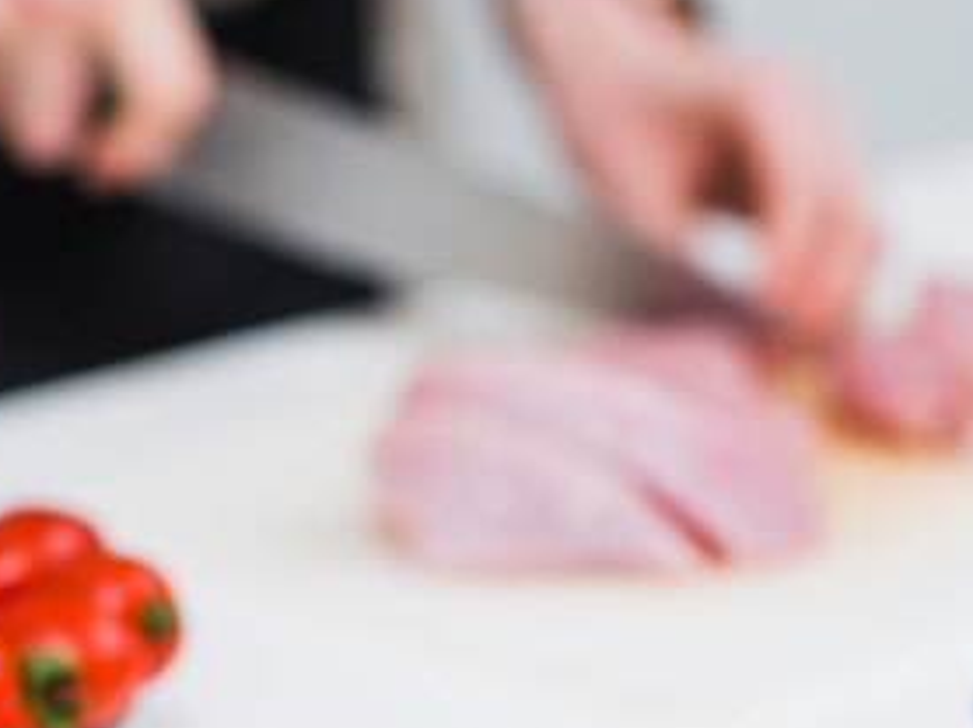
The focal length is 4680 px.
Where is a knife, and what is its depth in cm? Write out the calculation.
Position in the image: (411, 208)
Endpoints: (201, 145), (761, 320)
Span in pixels = sqrt((761 - 201)^2 + (320 - 145)^2) = 587 px
True span: about 19.1 cm
Distance = focal length * true span / span in pixels = 4680 * 19.1 / 587 = 152.3 cm
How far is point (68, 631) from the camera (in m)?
1.110
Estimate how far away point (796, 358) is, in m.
1.554
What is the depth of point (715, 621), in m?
1.286
